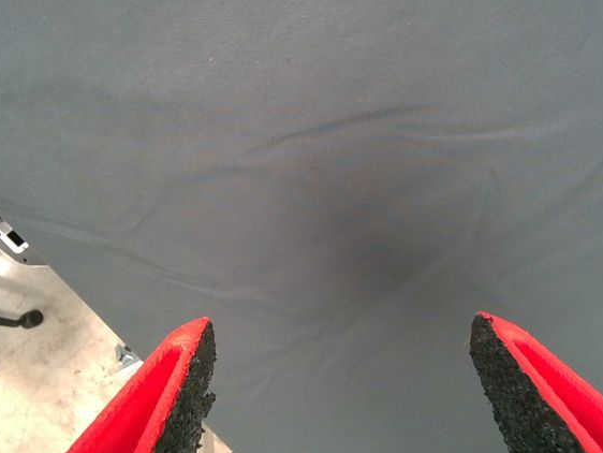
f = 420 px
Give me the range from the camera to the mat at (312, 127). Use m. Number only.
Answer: 0.250
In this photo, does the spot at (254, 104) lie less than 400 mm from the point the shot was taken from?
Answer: yes
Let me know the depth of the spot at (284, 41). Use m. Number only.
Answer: 0.231
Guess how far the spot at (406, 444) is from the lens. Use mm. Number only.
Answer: 360
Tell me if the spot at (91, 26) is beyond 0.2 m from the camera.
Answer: yes
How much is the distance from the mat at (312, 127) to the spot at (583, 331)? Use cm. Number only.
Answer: 24.5
